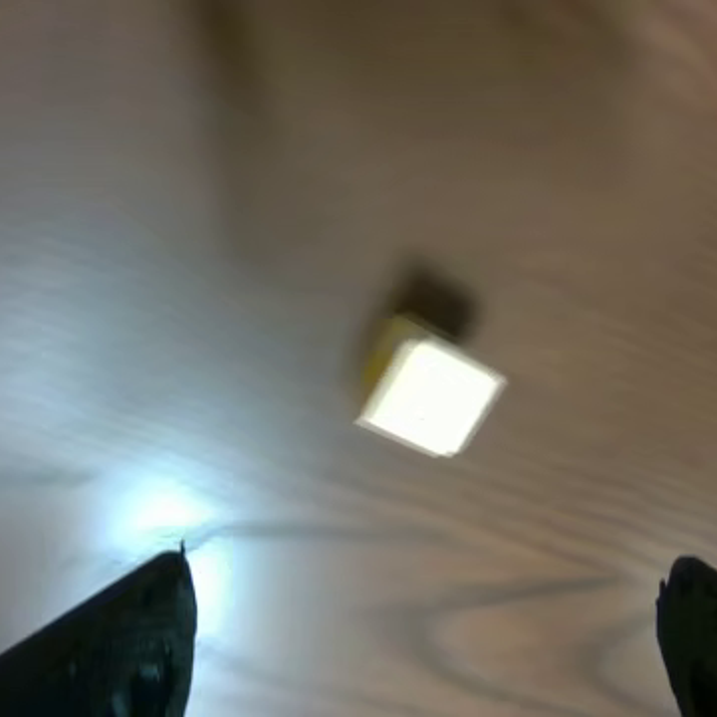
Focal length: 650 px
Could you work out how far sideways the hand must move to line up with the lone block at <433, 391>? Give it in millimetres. right: 2
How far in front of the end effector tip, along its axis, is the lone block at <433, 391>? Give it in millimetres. 100
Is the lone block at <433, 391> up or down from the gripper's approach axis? down
